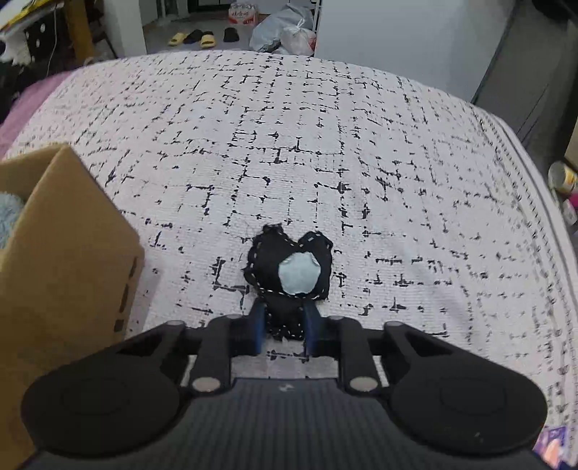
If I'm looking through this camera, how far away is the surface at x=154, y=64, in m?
0.348 metres

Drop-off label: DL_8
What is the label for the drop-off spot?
DL_8

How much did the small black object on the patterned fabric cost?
The photo can't tell me what it cost.

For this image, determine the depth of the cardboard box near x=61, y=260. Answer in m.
0.080 metres

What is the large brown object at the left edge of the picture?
An open cardboard box

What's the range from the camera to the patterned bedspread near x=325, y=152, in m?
0.241 metres

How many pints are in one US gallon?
8 pints

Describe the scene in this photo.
A white cloth with a dark pattern of leaves and dots covers a broad flat surface, with a small black soft-looking item lying on it. An open brown container stands to one side and a black gripper reaches in from the bottom edge. Various household items are partly visible in the background.

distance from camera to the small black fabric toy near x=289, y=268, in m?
0.156 metres

